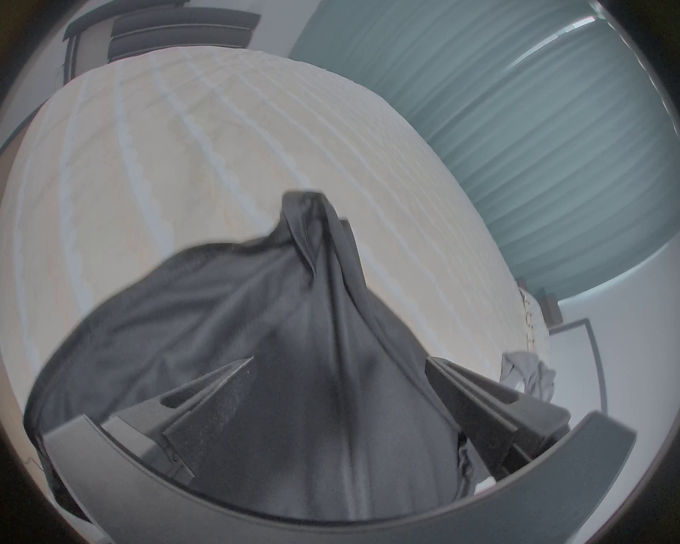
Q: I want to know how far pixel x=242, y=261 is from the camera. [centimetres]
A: 13.0 cm
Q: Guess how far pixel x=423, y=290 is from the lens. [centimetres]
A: 23.8 cm
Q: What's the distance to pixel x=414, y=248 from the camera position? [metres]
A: 0.267 m
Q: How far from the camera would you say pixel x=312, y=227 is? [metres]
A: 0.172 m
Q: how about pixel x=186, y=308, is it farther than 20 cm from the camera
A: no
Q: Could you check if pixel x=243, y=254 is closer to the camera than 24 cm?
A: yes
